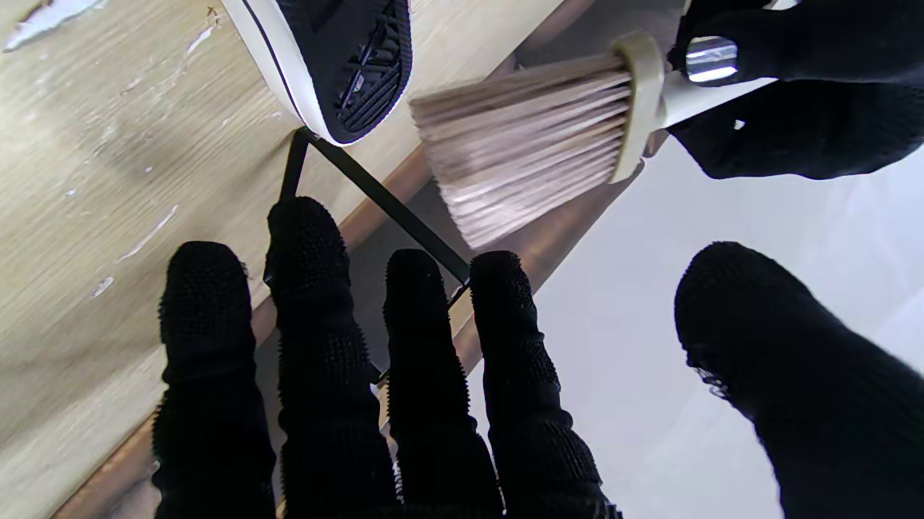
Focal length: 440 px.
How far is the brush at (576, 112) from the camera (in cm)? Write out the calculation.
Actual span ≈ 10.6 cm
Edges: (436, 180), (728, 41)
Apparent span = √((728 - 436)² + (180 - 41)²) = 323 px
Distance = focal length × actual span / apparent span = 440 × 10.6 / 323 = 14.4 cm
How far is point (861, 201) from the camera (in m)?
0.513
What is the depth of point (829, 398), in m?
0.056
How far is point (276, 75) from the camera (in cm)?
16.4
